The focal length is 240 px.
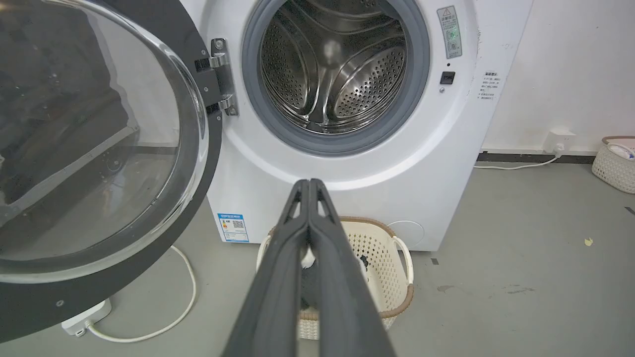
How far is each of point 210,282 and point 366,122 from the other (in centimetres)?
55.5

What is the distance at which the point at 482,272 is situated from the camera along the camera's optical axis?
63.0 cm

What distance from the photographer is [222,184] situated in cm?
57.3

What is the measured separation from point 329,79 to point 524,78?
748 millimetres

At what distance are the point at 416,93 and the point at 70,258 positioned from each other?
1.791ft

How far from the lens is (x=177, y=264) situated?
0.665m

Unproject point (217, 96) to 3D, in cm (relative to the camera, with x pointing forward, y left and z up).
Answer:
(42.9, 17.5, 13.5)

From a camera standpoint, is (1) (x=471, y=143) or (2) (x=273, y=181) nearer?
(1) (x=471, y=143)

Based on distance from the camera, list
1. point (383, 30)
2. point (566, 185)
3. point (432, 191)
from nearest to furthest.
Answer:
point (432, 191) < point (383, 30) < point (566, 185)

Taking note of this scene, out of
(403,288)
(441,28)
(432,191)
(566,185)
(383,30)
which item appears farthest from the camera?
(566,185)

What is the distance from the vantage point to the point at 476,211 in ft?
2.693

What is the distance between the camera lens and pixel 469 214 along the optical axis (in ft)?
2.657

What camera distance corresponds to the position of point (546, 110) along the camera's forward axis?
0.936 metres

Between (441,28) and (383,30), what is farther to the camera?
(383,30)

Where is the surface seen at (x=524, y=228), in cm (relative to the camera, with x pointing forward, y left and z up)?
(75.2, -66.8, -17.8)

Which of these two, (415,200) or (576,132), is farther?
(576,132)

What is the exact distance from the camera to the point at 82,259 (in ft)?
0.816

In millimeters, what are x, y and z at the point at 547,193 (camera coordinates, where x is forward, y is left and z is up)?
(885, -880, -77)

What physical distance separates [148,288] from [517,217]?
113.2cm

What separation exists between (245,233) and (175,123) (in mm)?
396

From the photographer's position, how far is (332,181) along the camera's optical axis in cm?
56.1

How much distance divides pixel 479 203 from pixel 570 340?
45.3 cm

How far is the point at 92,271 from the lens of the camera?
246 millimetres
